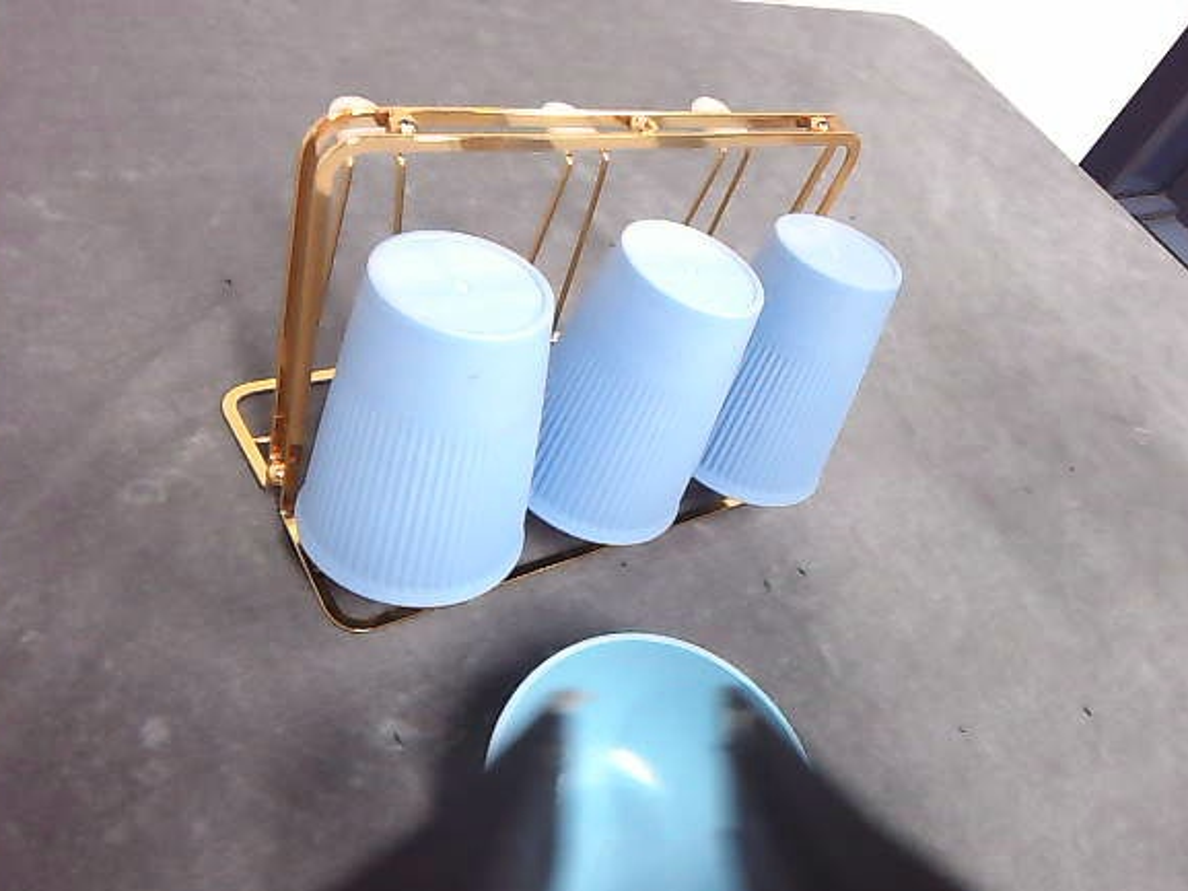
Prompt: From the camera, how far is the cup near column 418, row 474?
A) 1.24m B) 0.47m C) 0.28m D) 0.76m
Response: C

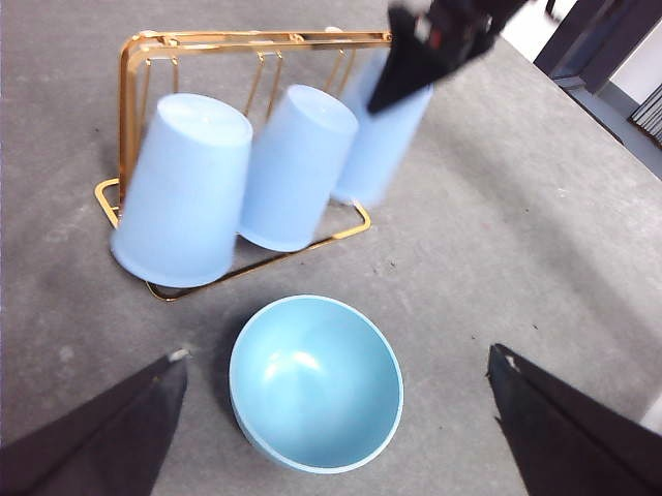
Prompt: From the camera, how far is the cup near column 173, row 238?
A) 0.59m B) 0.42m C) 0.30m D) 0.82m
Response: C

